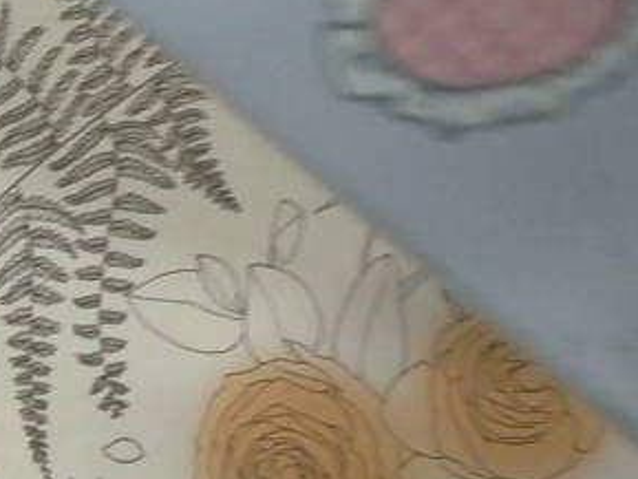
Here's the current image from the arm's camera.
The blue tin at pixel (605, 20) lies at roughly 0.042 m from the camera.
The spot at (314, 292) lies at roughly 0.140 m from the camera.
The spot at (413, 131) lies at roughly 0.048 m from the camera.
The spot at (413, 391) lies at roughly 0.131 m from the camera.
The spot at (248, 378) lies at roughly 0.147 m from the camera.
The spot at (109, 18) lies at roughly 0.161 m from the camera.
